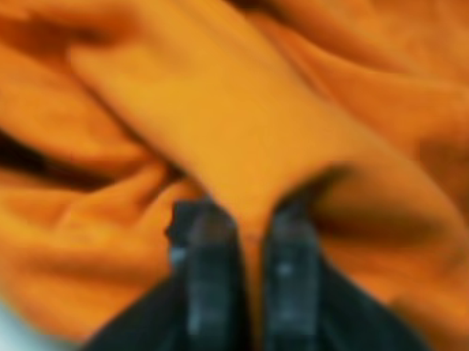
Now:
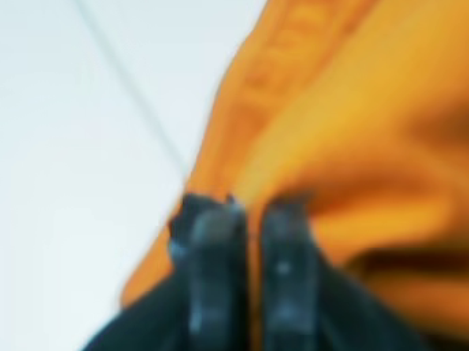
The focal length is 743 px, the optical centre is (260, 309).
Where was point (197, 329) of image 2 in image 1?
on the gripper
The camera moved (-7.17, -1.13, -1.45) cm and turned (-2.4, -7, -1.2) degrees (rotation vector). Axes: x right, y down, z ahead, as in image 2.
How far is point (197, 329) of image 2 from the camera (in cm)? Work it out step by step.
Match in image 1: it moves with the camera, so can't triangulate
Depth ~ 8.9 cm
